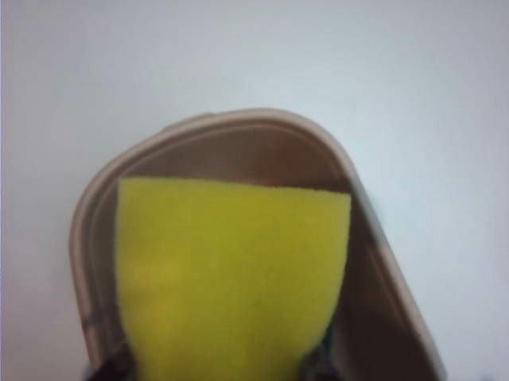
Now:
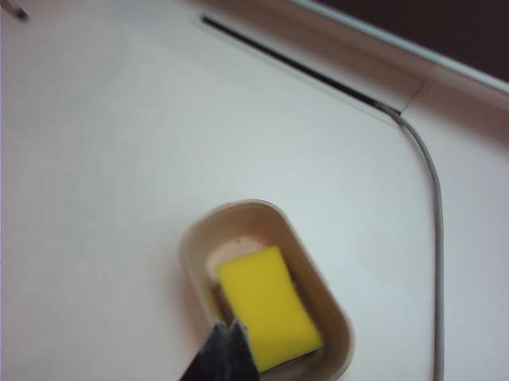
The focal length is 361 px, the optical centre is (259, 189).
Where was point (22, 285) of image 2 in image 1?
out of view
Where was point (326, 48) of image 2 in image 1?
out of view
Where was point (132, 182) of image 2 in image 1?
[30, 51]
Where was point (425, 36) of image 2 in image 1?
out of view
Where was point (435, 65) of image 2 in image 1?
out of view
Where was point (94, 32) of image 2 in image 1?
out of view
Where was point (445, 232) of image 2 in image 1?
out of view
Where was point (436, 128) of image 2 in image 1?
out of view
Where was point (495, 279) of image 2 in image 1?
out of view
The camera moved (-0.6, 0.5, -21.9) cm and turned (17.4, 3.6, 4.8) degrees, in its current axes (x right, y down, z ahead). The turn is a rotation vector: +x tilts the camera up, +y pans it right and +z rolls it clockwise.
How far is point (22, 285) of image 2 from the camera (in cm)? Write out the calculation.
Match in image 1: out of view, so can't triangulate
Depth by eye ≈ 39.2 cm
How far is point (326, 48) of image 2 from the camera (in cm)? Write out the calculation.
Match in image 1: out of view, so can't triangulate
Depth by eye ≈ 56.3 cm
